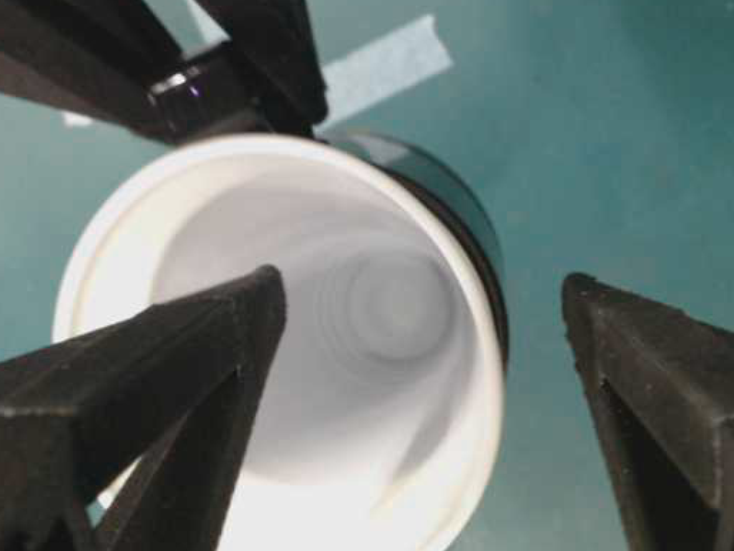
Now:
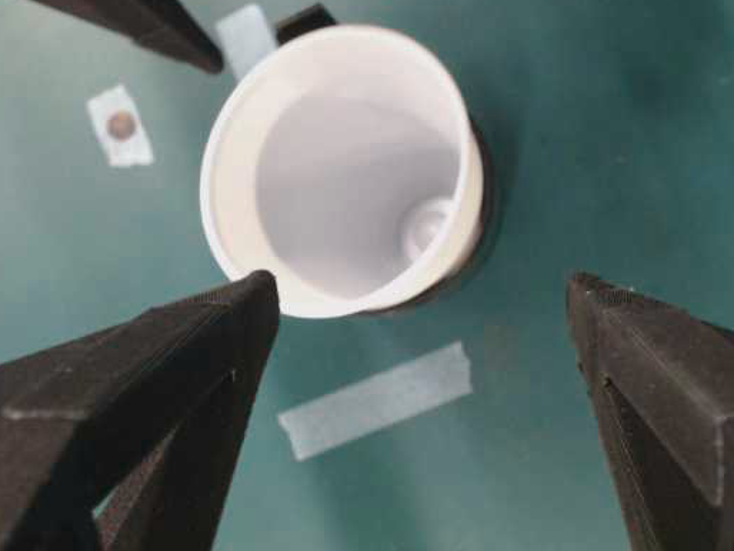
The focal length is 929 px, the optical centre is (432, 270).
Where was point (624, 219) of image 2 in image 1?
[624, 172]
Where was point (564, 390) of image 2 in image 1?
[564, 356]
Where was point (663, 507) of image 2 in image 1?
on the gripper
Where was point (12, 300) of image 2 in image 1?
out of view
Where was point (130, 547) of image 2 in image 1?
on the gripper
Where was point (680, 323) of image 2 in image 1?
on the gripper
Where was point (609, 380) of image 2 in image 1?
on the gripper
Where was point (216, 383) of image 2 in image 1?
on the gripper
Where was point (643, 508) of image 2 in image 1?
on the gripper
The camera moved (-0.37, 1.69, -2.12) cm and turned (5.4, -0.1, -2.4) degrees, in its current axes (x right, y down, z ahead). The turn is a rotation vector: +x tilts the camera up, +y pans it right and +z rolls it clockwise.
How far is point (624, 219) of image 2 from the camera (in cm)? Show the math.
Match in image 1: (624, 172)
Lens distortion: small
Corrected for the turn = (624, 172) rotated by (-5.4, 0.1, 2.4) degrees = (627, 268)
Parallax in y = 268 − 219 = 49 px
Pixels from centre = 268 − 270 = -2 px
Depth = (focal length × move down − pixels from centre × move ahead) / parallax = (929 × 1.69 − (-2) × (-2.12)) / 49 = (1570.01 − 4.24) / 49 = 1565.77 / 49 = 32.0 cm
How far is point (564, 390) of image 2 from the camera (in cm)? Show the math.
Match in image 1: (564, 356)
Lens distortion: small
Corrected for the turn = (564, 356) rotated by (-5.4, 0.1, 2.4) degrees = (562, 451)
Parallax in y = 451 − 390 = 61 px
Pixels from centre = 451 − 270 = 181 px
Depth = (focal length × move down − pixels from centre × move ahead) / parallax = (929 × 1.69 − 181 × (-2.12)) / 61 = (1570.01 − (-383.72)) / 61 = 1953.73 / 61 = 32.0 cm
